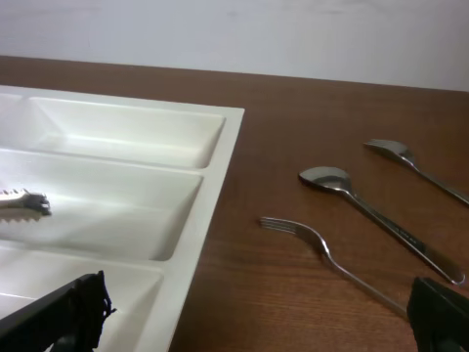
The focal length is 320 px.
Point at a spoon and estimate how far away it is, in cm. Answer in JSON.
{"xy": [328, 179], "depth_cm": 35.2}
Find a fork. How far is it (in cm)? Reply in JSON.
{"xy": [393, 150], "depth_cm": 39.9}
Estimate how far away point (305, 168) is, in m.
0.383
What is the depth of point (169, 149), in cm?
39.5
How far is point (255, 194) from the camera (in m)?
0.346
